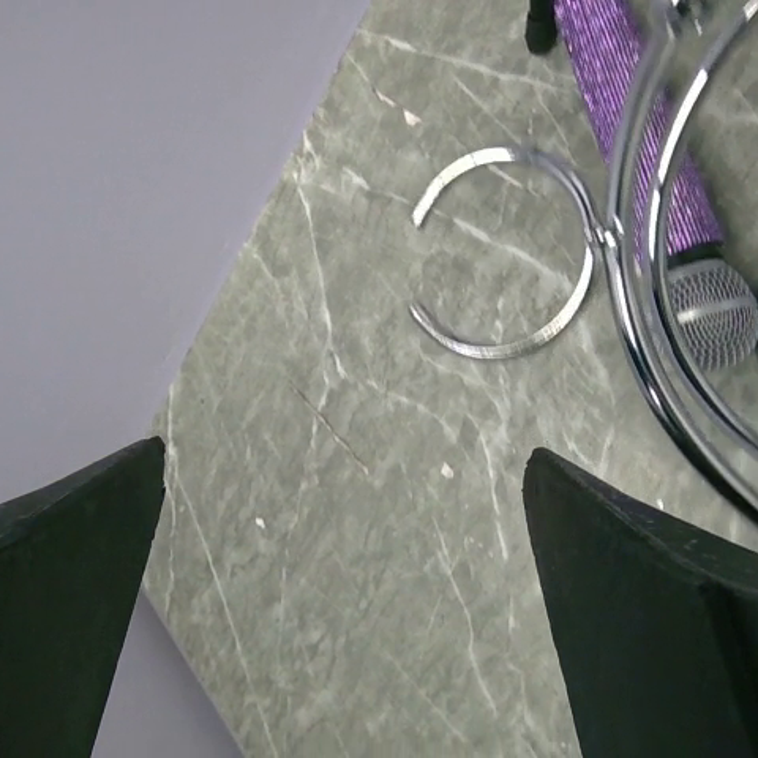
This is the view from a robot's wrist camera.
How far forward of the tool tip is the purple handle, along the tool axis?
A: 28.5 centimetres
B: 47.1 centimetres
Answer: A
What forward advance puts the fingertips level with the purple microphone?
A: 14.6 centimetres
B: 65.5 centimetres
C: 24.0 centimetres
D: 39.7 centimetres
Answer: A
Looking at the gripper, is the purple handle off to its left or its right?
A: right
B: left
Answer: A
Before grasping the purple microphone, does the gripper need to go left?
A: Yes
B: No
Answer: B
